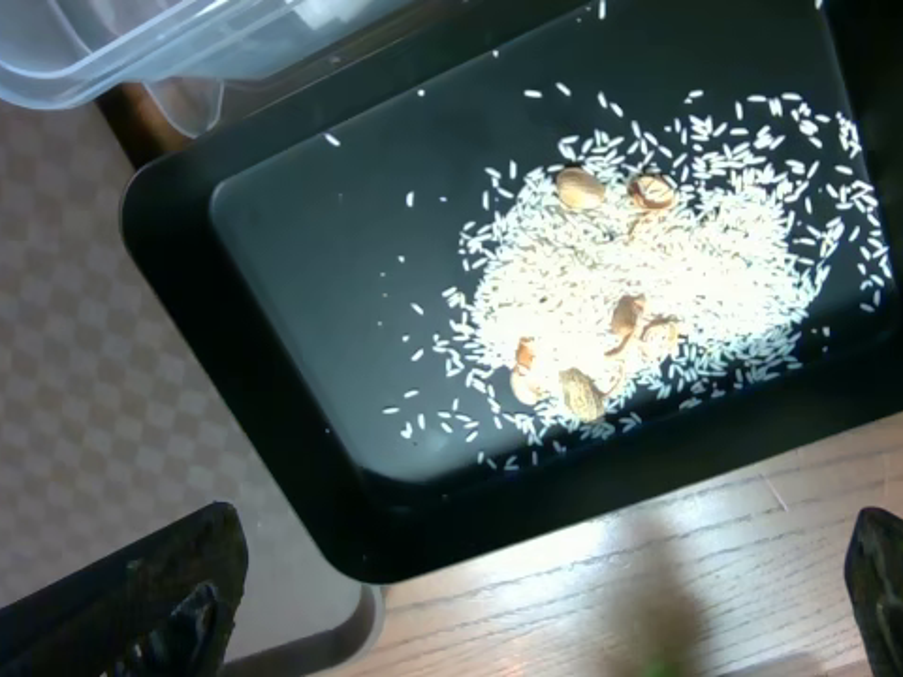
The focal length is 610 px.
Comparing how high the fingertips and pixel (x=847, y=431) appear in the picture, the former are lower.
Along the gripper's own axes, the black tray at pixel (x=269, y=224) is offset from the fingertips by 110 millimetres left, 9 millimetres up and 172 millimetres forward.
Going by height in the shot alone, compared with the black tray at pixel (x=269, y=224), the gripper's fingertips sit lower.
